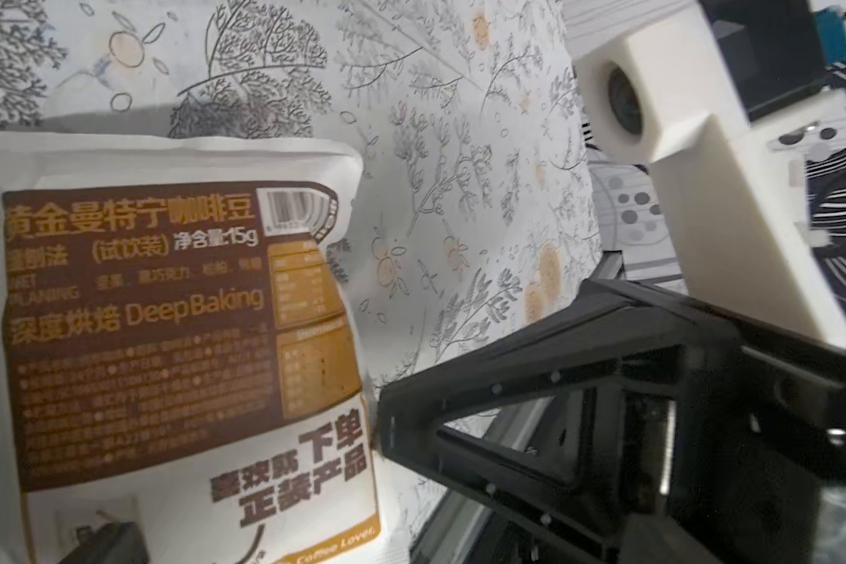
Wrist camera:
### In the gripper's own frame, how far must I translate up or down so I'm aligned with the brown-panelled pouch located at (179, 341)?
The gripper's vertical error to the brown-panelled pouch located at (179, 341), expressed in its own frame, is 2.1 cm up.

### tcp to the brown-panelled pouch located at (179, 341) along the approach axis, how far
The brown-panelled pouch located at (179, 341): 2.8 cm.

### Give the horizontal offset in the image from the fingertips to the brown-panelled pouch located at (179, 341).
Roughly 4.2 cm to the left for the brown-panelled pouch located at (179, 341).

